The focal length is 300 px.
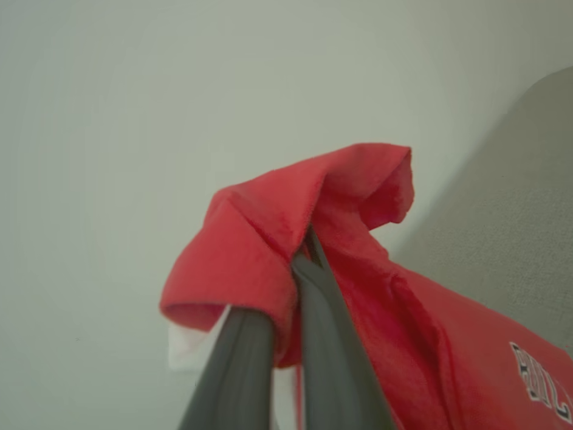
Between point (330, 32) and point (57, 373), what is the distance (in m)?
0.576

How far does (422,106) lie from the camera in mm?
589

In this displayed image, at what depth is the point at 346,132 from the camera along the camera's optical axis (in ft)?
1.625

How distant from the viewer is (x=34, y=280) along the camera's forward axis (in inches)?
12.12

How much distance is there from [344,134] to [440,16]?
0.316m

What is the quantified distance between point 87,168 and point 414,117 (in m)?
0.550

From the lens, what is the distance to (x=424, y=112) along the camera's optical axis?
59.4 centimetres

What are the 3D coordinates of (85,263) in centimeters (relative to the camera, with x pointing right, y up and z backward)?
(-22.6, -5.5, -32.9)

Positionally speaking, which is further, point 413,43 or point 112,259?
point 413,43

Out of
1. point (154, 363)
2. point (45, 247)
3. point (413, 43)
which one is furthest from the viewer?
point (413, 43)

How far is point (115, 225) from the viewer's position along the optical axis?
1.126 ft

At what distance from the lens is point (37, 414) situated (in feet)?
1.073

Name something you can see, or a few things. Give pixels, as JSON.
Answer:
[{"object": "grey seat", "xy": [572, 209]}, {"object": "pale wall", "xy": [68, 148]}]

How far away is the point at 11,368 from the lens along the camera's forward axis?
0.303 m

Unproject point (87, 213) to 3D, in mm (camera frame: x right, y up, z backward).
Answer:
(-226, 2, -330)

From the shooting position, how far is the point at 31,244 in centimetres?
30.9

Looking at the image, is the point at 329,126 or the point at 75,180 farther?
the point at 329,126

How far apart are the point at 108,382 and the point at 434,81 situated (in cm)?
73.2
